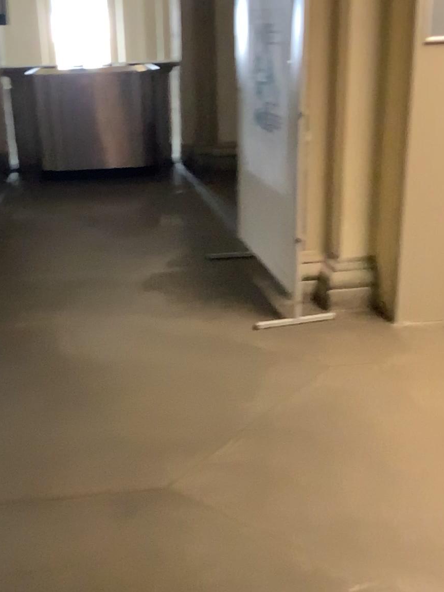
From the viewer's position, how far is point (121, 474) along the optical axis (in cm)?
282

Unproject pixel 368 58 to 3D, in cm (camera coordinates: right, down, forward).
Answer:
(71, -116, 405)

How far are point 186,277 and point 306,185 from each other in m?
0.95

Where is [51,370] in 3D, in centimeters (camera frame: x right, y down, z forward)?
(-77, 34, 366)

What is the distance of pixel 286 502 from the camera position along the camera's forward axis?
8.74 feet

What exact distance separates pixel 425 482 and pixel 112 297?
230cm

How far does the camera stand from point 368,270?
4332 mm

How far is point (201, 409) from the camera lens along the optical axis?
3.29 m

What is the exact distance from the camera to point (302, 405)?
10.9 feet

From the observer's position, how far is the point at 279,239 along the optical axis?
181 inches

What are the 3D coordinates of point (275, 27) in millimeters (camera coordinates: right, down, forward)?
(278, -1409, 4346)

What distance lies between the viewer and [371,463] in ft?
9.47

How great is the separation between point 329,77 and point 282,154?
0.49 metres

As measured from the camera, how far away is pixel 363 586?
227 cm

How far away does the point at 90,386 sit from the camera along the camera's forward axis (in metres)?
3.50
